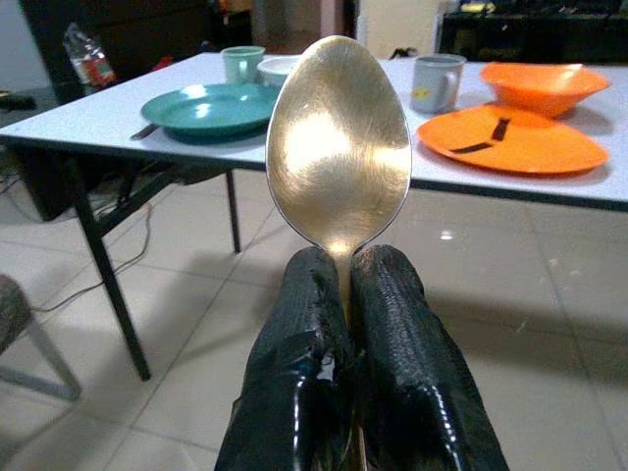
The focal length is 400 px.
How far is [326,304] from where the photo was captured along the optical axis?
0.067 m

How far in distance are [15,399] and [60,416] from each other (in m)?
0.143

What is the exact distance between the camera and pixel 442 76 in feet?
1.925

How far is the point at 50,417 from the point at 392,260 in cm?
111.9

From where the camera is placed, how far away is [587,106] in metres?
0.635

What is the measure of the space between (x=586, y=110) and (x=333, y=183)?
0.677m

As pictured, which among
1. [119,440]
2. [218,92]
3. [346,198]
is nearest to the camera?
[346,198]

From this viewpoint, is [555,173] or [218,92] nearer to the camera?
[555,173]

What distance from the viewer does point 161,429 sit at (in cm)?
88.1

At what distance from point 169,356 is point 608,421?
102.9cm

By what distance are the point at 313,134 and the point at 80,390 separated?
3.616 feet

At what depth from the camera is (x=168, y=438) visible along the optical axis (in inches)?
34.13

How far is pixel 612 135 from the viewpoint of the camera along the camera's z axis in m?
0.531

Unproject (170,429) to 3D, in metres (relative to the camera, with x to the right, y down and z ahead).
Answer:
(-0.320, 0.433, 0.880)

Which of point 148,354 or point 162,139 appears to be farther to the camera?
point 148,354

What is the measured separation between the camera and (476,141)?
1.695ft

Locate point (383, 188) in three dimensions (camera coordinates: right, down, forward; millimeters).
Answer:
(19, -12, 116)

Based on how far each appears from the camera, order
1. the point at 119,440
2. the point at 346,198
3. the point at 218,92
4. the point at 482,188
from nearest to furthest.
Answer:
the point at 346,198 < the point at 482,188 < the point at 218,92 < the point at 119,440

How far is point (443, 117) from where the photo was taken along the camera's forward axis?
56.7 centimetres

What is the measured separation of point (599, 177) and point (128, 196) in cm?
78.8

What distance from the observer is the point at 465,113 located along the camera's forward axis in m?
0.580

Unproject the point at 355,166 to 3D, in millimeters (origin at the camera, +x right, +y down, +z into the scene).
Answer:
(12, -19, 116)

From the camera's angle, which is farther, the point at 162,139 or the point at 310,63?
the point at 162,139
